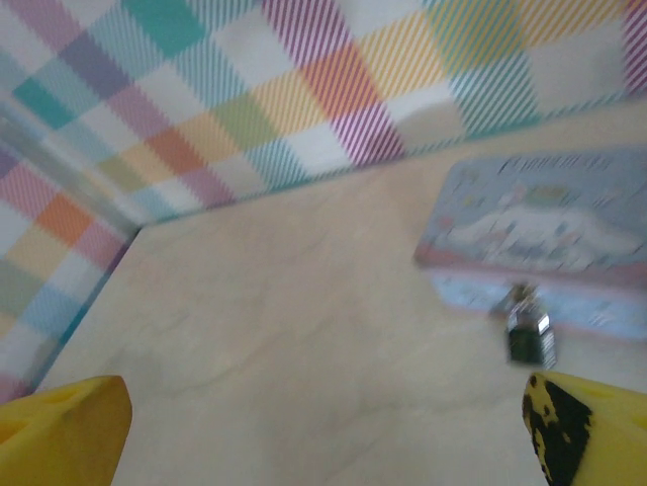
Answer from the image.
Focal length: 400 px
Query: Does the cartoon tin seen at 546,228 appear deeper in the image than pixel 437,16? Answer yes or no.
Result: no
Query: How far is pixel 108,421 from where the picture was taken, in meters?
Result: 0.086 meters from the camera.
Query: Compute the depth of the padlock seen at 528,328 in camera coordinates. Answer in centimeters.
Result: The padlock seen at 528,328 sits about 30.0 centimeters away.
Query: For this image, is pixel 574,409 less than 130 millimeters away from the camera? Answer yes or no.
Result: yes
